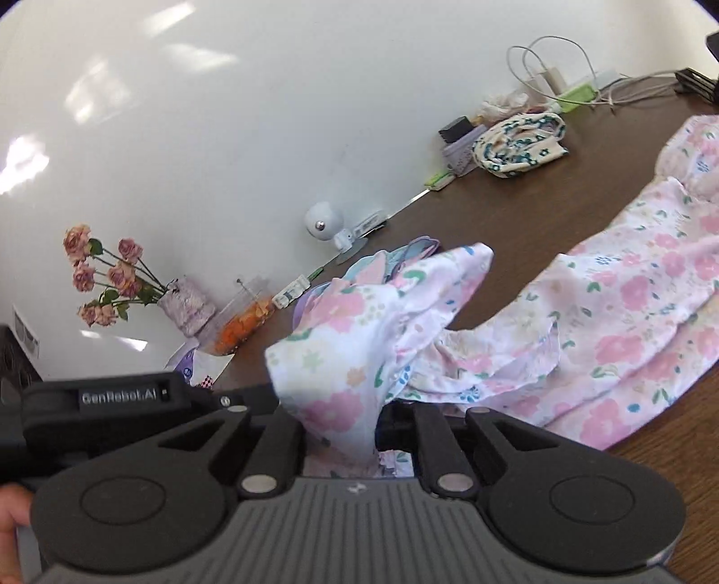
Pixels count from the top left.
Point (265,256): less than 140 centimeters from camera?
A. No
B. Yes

B

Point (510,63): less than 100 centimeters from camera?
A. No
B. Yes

B

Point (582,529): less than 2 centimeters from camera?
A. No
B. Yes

A

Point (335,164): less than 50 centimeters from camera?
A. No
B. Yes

A

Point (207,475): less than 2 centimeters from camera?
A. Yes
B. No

B

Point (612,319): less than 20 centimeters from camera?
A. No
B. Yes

B

